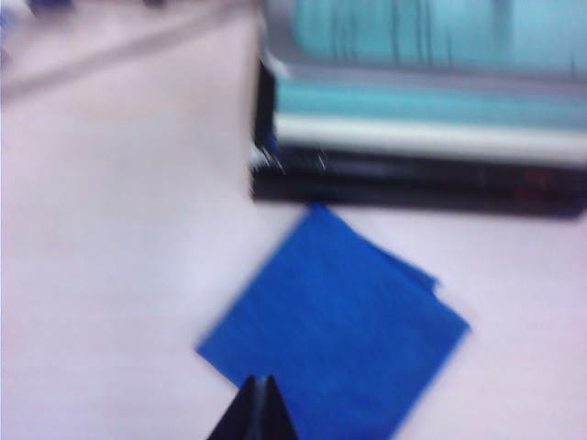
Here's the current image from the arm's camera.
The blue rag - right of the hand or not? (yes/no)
Yes.

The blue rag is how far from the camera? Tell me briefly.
It's about 33.0 cm away.

